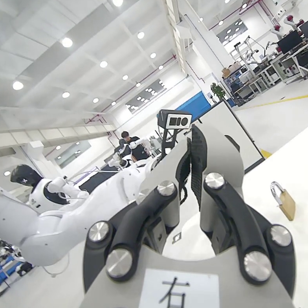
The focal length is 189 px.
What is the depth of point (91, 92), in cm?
520.6
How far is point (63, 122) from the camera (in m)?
5.46
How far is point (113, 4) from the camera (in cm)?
328.0
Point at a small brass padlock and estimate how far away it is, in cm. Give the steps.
Position in the image: (284, 201)
Edges: (271, 182), (294, 214)
Size in pixels = sqrt((294 - 271)**2 + (214 - 182)**2) = 39 px
Physical size ~ 6.4 cm
Depth = focal length * physical size / size in pixels = 189 * 6.4 / 39 = 31.0 cm
